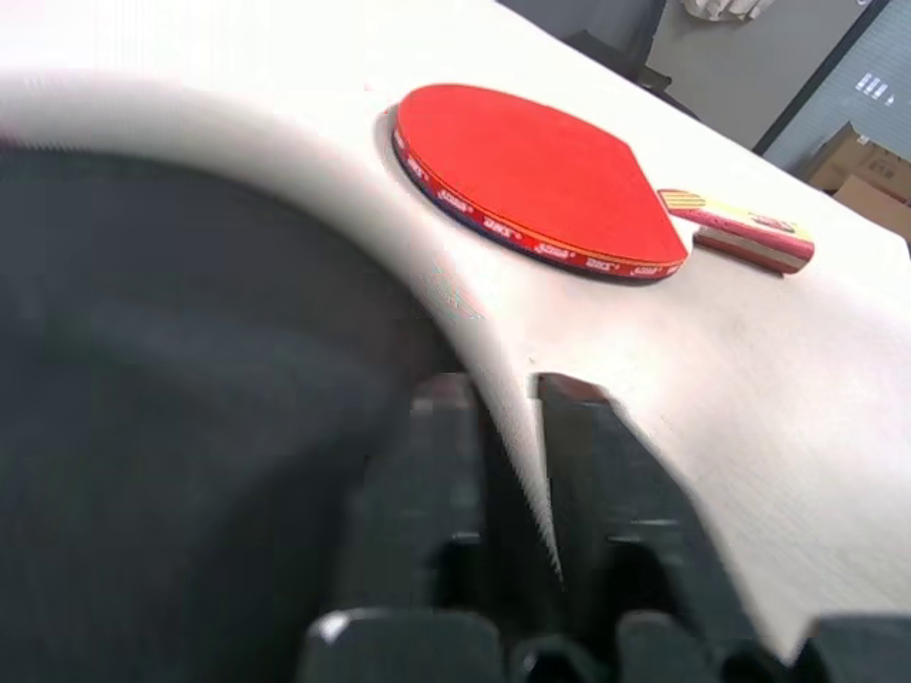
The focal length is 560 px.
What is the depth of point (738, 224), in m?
0.354
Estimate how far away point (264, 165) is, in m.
0.251
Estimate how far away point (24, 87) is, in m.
0.238
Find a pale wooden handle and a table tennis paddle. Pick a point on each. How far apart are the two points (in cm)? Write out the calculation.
Pale wooden handle: at (742, 232), depth: about 35.6 cm
Table tennis paddle: at (525, 178), depth: about 30.6 cm
Gap in the image plane: about 14.6 cm
Depth gap = 35.6 - 30.6 = 5.0 cm
Distance = sqrt(gap in the image plane^2 + depth gap^2) = sqrt(14.6^2 + 5.0^2) = 15.4 cm
